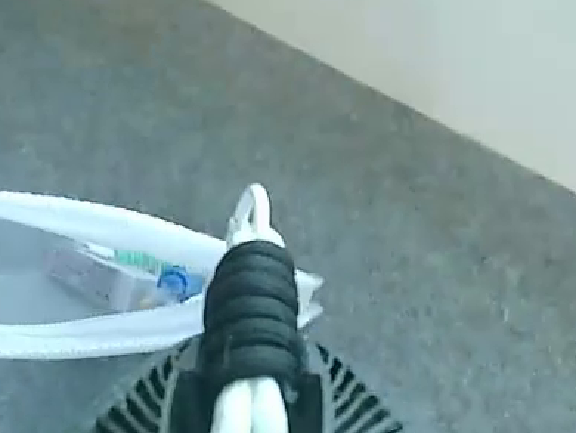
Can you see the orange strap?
no

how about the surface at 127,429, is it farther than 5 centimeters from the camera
yes

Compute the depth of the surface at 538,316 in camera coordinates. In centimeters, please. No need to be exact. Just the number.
38

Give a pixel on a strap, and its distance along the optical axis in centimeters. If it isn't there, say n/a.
251,291, 12 centimeters

